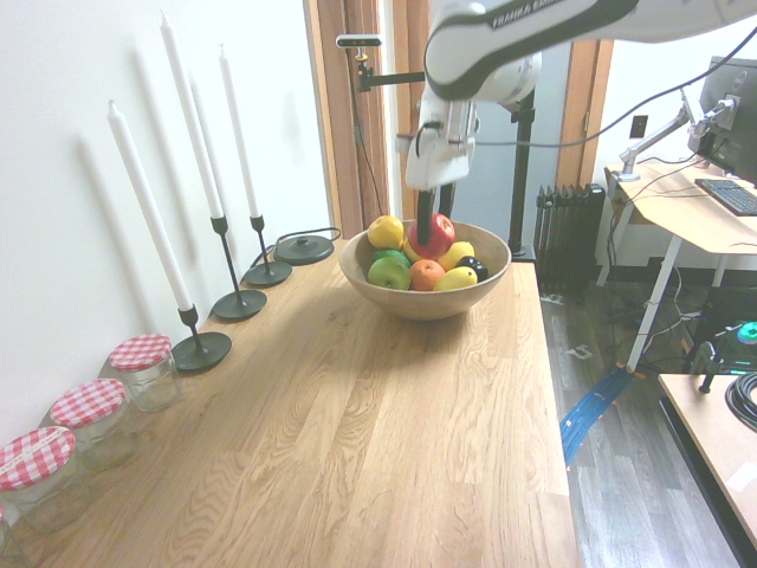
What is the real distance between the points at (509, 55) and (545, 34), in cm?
4.3
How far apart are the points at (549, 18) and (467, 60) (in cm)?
9.7
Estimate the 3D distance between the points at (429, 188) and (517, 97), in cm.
17.5
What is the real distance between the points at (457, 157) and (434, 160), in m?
0.096
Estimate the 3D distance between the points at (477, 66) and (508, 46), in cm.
4.1
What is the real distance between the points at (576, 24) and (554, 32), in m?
0.022
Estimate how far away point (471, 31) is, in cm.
54.0
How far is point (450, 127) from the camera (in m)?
0.699
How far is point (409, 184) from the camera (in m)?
0.693
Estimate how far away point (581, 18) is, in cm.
47.0
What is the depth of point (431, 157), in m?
0.675
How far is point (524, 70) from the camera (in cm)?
60.9
